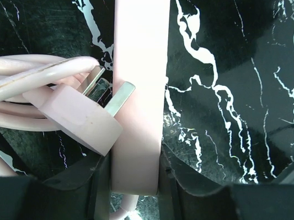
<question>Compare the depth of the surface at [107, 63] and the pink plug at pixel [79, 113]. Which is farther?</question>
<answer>the surface at [107, 63]</answer>
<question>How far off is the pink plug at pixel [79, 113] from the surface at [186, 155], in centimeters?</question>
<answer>12.3 cm</answer>
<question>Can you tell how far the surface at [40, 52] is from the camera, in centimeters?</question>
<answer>12.5 cm</answer>
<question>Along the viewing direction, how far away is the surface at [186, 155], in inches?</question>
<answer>7.4 in</answer>
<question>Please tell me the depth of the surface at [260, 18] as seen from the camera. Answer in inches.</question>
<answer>8.2 in</answer>
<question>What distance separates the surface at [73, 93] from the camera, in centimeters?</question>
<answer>8.9 cm</answer>
